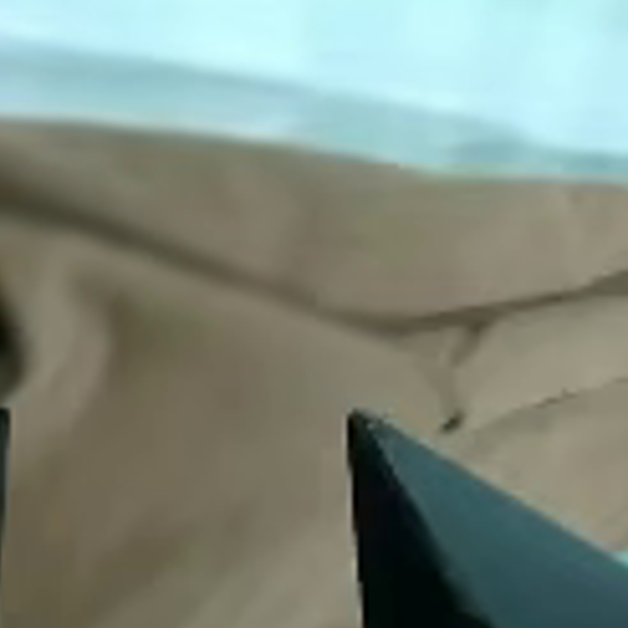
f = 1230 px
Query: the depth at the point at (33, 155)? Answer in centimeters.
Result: 23.0 centimeters
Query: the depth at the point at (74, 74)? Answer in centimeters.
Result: 23.4 centimeters
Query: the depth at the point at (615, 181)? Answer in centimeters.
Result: 43.9 centimeters
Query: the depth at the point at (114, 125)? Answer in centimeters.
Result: 24.8 centimeters
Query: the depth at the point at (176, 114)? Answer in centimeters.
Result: 26.2 centimeters
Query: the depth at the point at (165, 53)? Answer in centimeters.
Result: 25.3 centimeters
